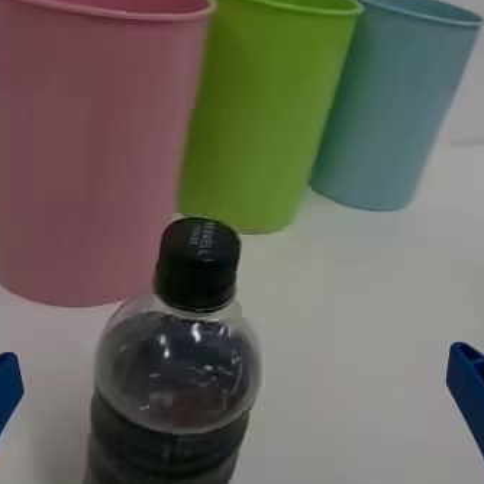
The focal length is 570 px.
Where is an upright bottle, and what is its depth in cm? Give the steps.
Location: (170, 419)
Edge pixels: (91, 397), (250, 412)
Span in the image = √((250 - 91)² + (412 - 397)²) = 160 px
Real span ≈ 6.4 cm
Depth = focal length · real span / span in the image = 570 · 6.4 / 160 = 22.8 cm
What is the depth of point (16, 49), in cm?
33.3
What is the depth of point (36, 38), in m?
0.326
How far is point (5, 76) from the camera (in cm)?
34.6
